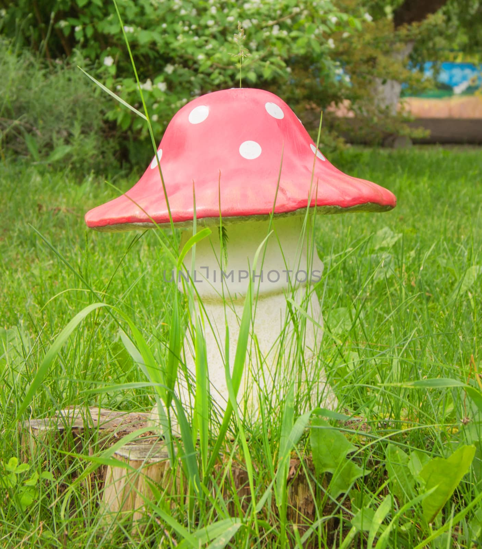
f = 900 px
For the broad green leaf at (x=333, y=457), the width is 42 mm.
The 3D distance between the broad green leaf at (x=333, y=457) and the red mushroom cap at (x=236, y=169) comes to 306 mm.
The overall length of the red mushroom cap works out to 314 mm.
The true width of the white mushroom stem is 146 mm.
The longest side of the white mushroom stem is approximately 216 mm.
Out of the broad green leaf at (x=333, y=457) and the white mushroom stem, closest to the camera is the broad green leaf.
